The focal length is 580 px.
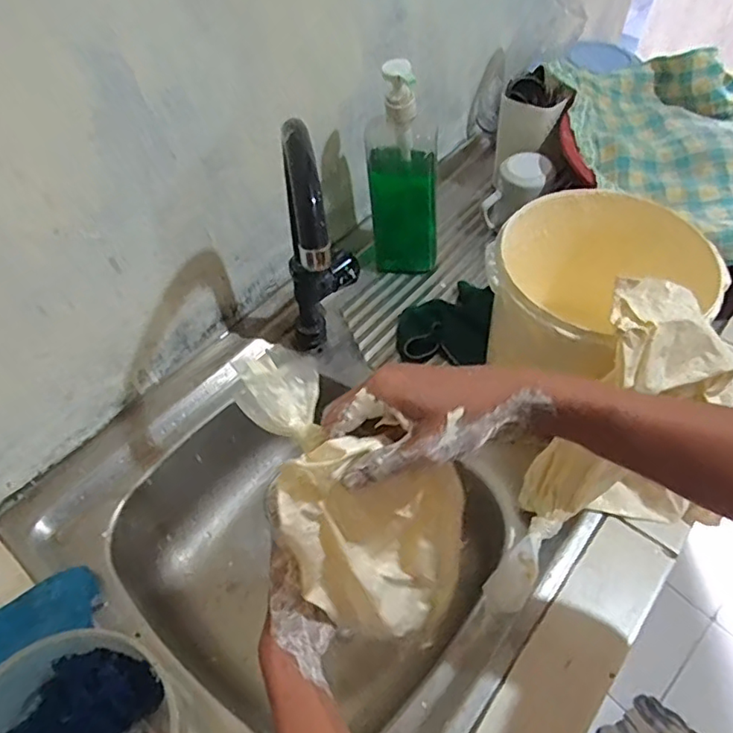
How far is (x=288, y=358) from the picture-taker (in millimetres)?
762

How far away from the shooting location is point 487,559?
2.308ft

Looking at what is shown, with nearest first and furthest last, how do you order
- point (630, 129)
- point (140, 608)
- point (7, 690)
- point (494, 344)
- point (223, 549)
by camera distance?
point (7, 690) < point (140, 608) < point (494, 344) < point (223, 549) < point (630, 129)

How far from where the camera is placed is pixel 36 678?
1.655 feet

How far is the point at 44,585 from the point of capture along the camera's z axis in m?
0.55

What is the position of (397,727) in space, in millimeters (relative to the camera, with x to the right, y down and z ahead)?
(27, 314, 504)

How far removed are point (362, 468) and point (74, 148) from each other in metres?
0.36

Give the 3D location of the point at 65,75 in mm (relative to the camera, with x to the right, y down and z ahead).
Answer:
(-231, -224, 446)

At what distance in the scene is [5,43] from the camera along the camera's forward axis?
1.321ft

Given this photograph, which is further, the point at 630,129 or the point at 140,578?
the point at 630,129

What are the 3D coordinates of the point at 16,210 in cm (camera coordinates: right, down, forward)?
(-28.5, -12.7, 47.2)

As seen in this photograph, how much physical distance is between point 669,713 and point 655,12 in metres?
2.15

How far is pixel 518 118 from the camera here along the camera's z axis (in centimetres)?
83.8

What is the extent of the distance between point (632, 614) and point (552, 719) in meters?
0.12

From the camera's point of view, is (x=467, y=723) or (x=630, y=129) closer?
(x=467, y=723)

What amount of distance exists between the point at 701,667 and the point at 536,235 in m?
1.16

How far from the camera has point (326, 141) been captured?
0.73 metres

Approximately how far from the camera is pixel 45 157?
46.7cm

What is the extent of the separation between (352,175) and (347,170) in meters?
0.01

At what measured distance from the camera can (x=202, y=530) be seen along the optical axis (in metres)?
0.76

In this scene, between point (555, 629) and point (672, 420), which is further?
point (555, 629)

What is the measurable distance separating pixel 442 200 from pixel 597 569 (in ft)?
2.09

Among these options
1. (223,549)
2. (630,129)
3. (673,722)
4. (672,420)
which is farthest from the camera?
(673,722)
